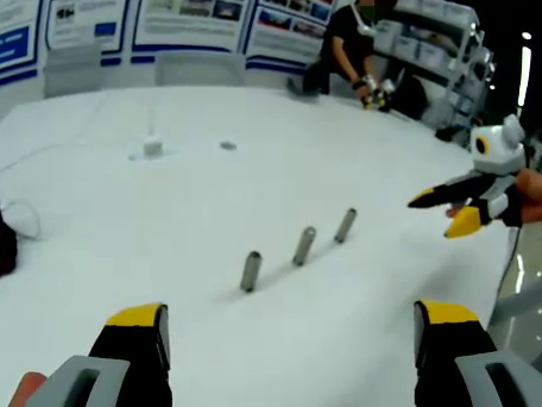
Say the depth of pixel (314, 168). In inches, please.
Approx. 21.0 inches
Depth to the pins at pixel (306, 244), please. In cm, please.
Approx. 28.7 centimeters
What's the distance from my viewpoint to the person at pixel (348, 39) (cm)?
Approx. 121.2 centimeters
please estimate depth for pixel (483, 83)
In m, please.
Approx. 2.093 meters
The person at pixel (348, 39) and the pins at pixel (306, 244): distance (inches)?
Approx. 56.3 inches
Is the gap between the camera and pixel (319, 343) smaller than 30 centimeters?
Yes
